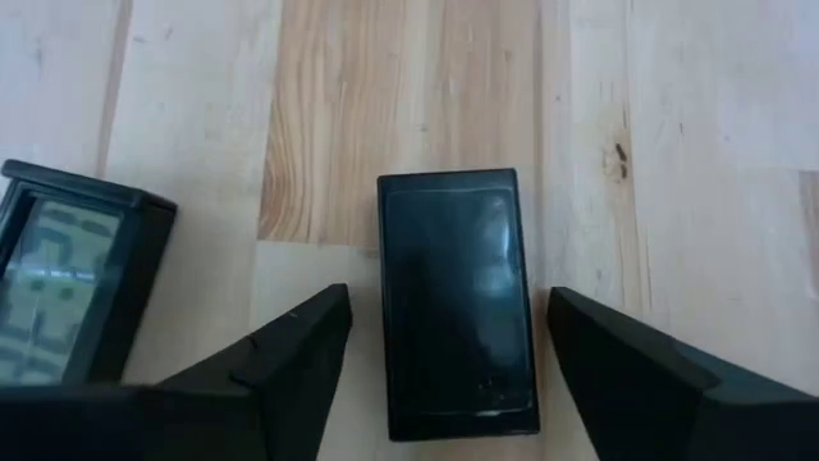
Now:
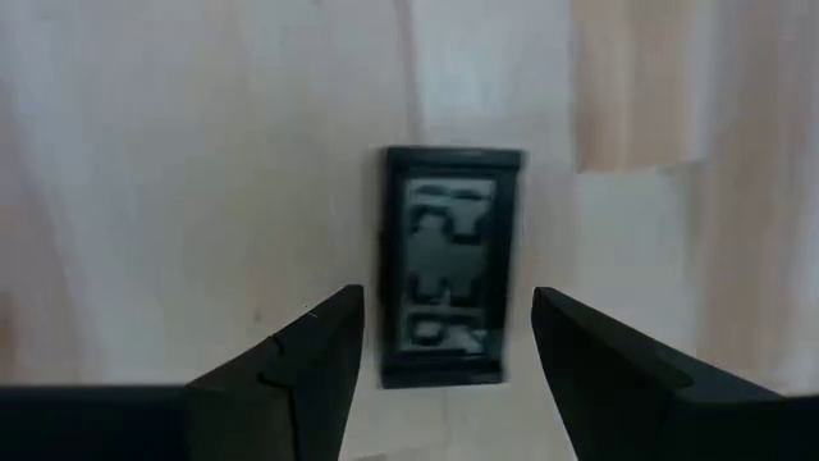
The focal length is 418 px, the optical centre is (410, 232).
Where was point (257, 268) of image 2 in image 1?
out of view
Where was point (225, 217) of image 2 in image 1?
out of view
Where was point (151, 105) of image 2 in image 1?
out of view
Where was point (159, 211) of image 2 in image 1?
out of view
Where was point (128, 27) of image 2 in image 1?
out of view
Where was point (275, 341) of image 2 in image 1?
on the gripper
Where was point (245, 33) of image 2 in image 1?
out of view
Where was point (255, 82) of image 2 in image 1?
out of view
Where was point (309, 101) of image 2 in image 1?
out of view
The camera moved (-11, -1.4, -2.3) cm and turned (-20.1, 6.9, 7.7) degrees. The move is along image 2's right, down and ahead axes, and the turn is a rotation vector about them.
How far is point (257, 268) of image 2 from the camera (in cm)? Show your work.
Same point in image 1: out of view, so can't triangulate
Depth ≈ 11.3 cm
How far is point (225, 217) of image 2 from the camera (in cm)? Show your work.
Same point in image 1: out of view, so can't triangulate
Depth ≈ 10.9 cm
